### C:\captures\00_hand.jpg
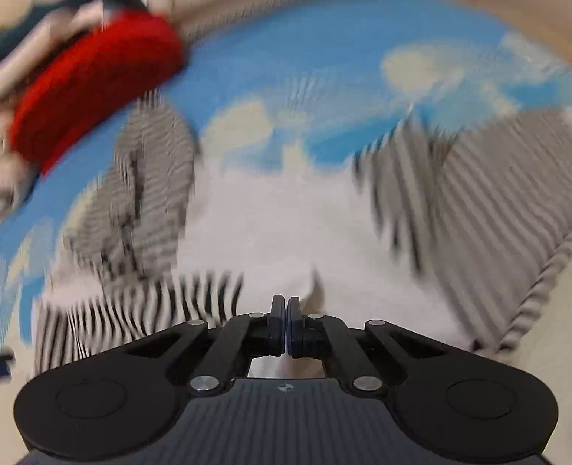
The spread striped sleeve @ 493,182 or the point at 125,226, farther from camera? the point at 125,226
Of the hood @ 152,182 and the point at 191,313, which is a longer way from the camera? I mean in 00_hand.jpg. the hood @ 152,182
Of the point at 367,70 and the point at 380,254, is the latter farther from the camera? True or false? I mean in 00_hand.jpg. false
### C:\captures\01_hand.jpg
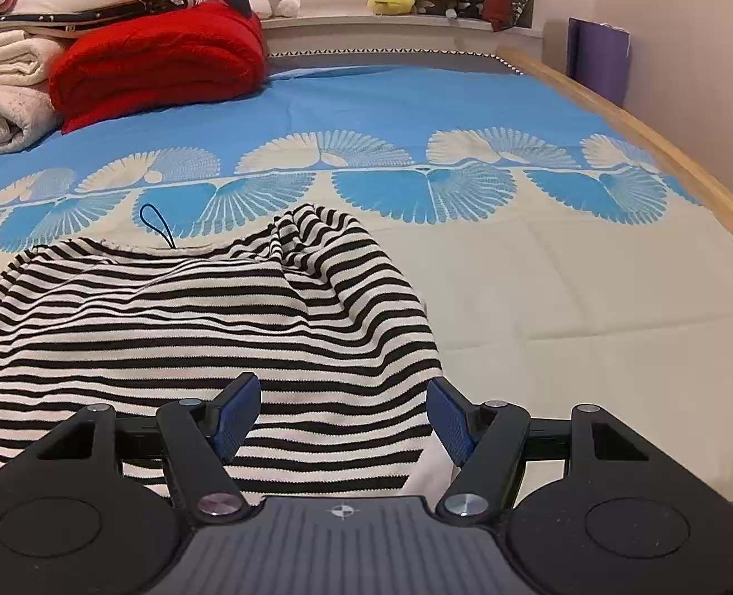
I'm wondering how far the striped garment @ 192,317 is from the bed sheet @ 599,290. about 39.5 cm
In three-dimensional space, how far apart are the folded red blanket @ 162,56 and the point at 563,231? about 90.8 cm
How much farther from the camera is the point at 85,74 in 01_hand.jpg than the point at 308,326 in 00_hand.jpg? 64.6 cm
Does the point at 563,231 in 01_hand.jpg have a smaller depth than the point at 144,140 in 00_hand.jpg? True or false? false
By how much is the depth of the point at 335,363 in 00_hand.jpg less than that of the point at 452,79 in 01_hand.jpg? 93.4 cm
